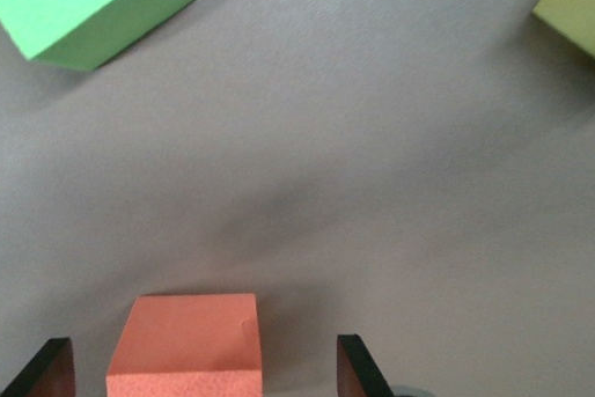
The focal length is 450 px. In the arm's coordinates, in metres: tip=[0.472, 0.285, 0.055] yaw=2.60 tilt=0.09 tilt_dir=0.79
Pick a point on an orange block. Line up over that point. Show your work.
Orange block: at (185, 368)
Where the gripper would land: (216, 276)
Error right in the picture ≈ -0.007 m
Error up in the picture ≈ -0.008 m
Picture right, in the arm's axes = (cos(yaw), sin(yaw)) = (cos(2.60), sin(2.60)) = (-0.857, 0.516)
Picture up, in the arm's axes = (-sin(yaw), cos(yaw)) = (-0.516, -0.857)
Move = error right × picture right + error up × picture up = -0.007 × (-0.857, 0.516) + (-0.008) × (-0.516, -0.857) = (0.010, 0.003) m
Goal = tip + move = (0.472, 0.285) + (0.010, 0.003) = (0.482, 0.288) m
Distance to move = √(0.010² + 0.003²) = 0.010 m
Lined up to begin with (within 0.02 m)? 0.010 < 0.02, so yes
